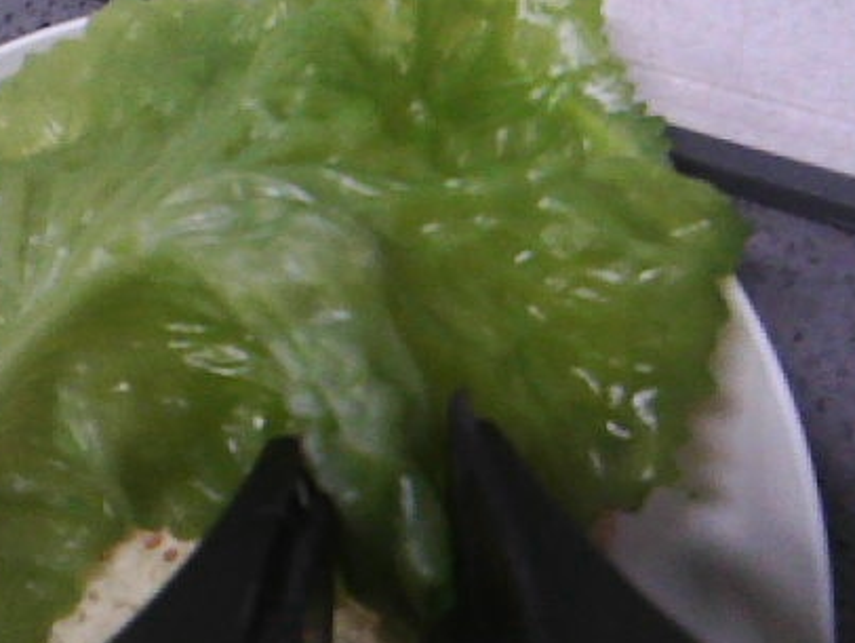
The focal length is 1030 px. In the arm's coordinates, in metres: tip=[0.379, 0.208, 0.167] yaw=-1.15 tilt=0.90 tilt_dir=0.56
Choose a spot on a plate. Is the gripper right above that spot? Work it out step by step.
Plate: pixel (725, 551)
Going straight down, the gripper lands at: (393, 511)
Gap right in the picture ≈ 0.039 m
Gap up in the picture ≈ 0.001 m
Picture right, in the arm's axes = (cos(yaw), sin(yaw)) = (cos(-1.15), sin(-1.15)) = (0.408, -0.913)
Picture up, in the arm's axes = (-sin(yaw), cos(yaw)) = (0.913, 0.408)
Move = gap right · picture right + gap up · picture up = 0.039 · (0.408, -0.913) + 0.001 · (0.913, 0.408) = (0.017, -0.035) m
Target = tip + move = (0.379, 0.208) + (0.017, -0.035) = (0.396, 0.173) m
Distance to move = √(0.017² + (-0.035)²) = 0.039 m
Lined up (within 0.02 m)? 0.039 ≥ 0.02, so no
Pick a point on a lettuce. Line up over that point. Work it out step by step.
Lettuce: pixel (281, 209)
Going straight down, the gripper lands at: (393, 511)
Gap right in the picture ≈ -0.010 m
Gap up in the picture ≈ 0.032 m
Picture right, in the arm's axes = (cos(yaw), sin(yaw)) = (cos(-1.15), sin(-1.15)) = (0.408, -0.913)
Picture up, in the arm's axes = (-sin(yaw), cos(yaw)) = (0.913, 0.408)
Move = gap right · picture right + gap up · picture up = -0.010 · (0.408, -0.913) + 0.032 · (0.913, 0.408) = (0.025, 0.022) m
Target = tip + move = (0.379, 0.208) + (0.025, 0.022) = (0.404, 0.230) m
Distance to move = √(0.025² + 0.022²) = 0.033 m
Already lined up (within 0.02 m)? 0.033 ≥ 0.02, so no
